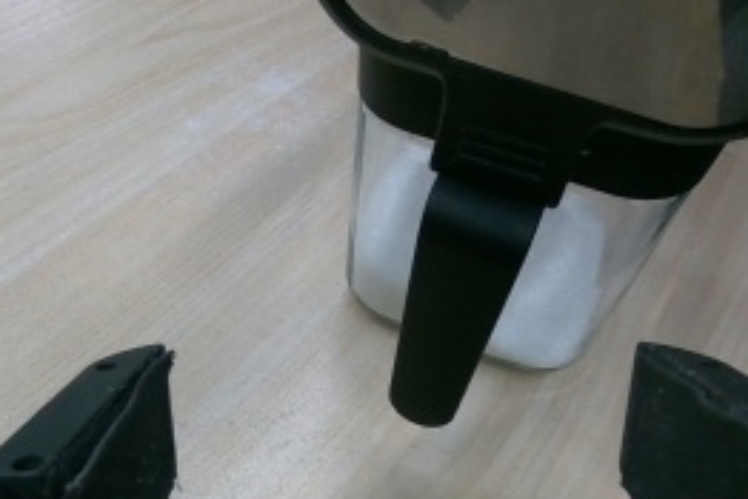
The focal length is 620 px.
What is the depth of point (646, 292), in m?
0.196
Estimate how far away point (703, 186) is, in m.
0.228
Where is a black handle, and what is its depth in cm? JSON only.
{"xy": [478, 220], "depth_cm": 10.0}
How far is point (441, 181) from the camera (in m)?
0.102
